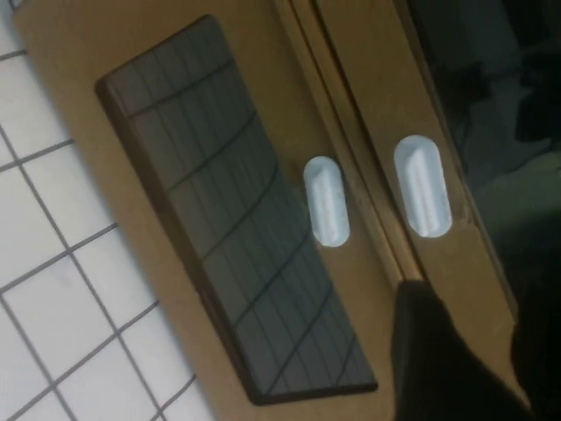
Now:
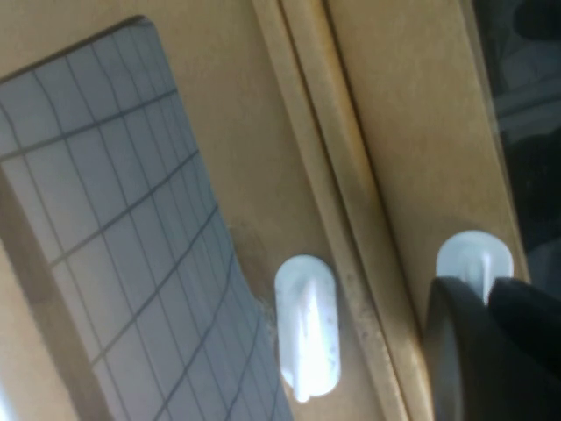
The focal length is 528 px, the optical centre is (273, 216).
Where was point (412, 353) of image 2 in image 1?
[390, 211]
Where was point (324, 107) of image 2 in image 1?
[322, 61]
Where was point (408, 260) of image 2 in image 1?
[382, 151]
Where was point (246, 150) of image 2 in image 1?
[279, 93]
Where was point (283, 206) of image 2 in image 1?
[305, 126]
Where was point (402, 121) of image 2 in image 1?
[369, 64]
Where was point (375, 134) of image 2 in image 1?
[354, 74]
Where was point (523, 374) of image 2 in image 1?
on the gripper
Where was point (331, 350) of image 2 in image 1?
[342, 215]
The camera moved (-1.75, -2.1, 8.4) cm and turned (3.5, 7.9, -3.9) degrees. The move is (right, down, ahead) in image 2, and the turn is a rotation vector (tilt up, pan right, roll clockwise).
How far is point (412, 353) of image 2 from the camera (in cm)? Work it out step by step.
In image 1: (390, 211)
Lens distortion: small
Corrected for the turn = (390, 211) rotated by (-3.5, -7.9, 3.9) degrees = (315, 248)
Shift in y = 248 − 353 = -105 px
Pixels from centre = 248 − 216 = 32 px
Depth = (focal length × move down − pixels from centre × move ahead) / shift = (528 × (-2.1) − 32 × 8.4) / (-105) = (-1108.8 − 268.8) / (-105) = -1377.6 / (-105) = 13.1 cm
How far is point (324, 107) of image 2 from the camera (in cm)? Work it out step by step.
In image 1: (322, 61)
Lens distortion: small
Corrected for the turn = (322, 61) rotated by (-3.5, -7.9, 3.9) degrees = (258, 97)
Shift in x = 258 − 324 = -66 px
Pixels from centre = 258 − 273 = -15 px
Depth = (focal length × move right − pixels from centre × move ahead) / shift = (528 × (-1.75) − (-15) × 8.4) / (-66) = (-924 − (-126)) / (-66) = -798 / (-66) = 12.1 cm
